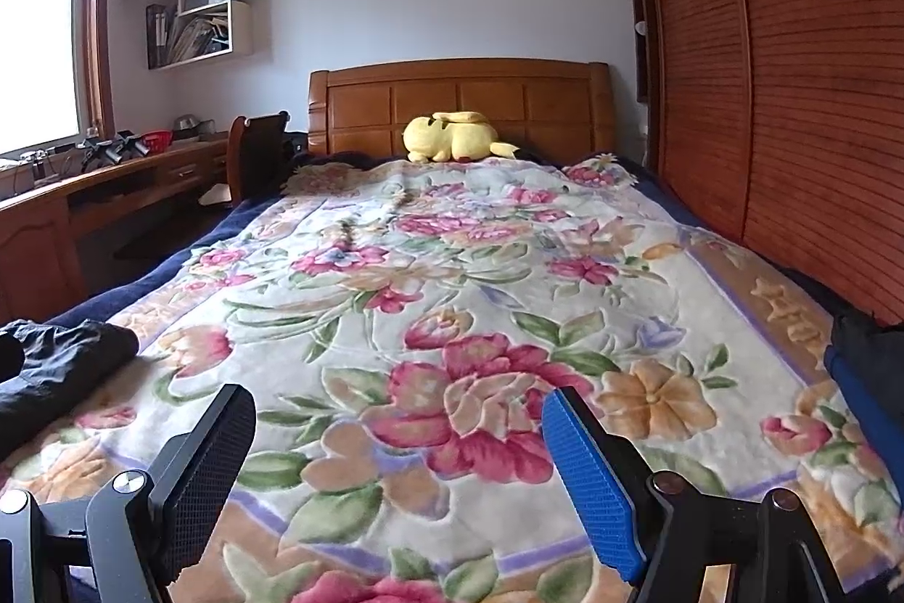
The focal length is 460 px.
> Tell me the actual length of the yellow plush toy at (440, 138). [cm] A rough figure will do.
roughly 36 cm
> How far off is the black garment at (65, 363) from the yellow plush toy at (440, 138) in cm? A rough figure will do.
roughly 150 cm
